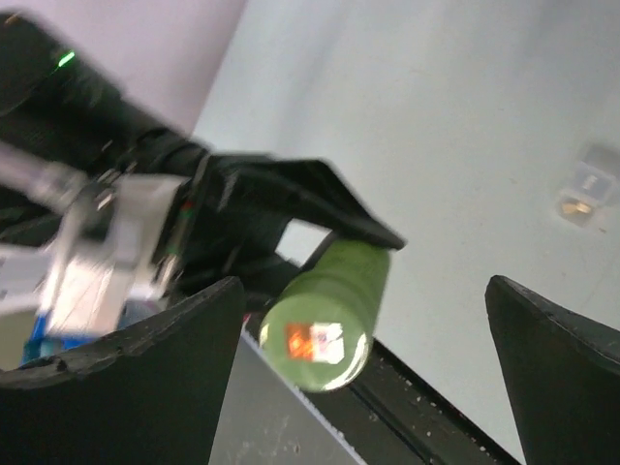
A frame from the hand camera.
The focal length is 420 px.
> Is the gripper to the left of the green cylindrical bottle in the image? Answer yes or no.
No.
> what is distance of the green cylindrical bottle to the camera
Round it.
About 18 cm.
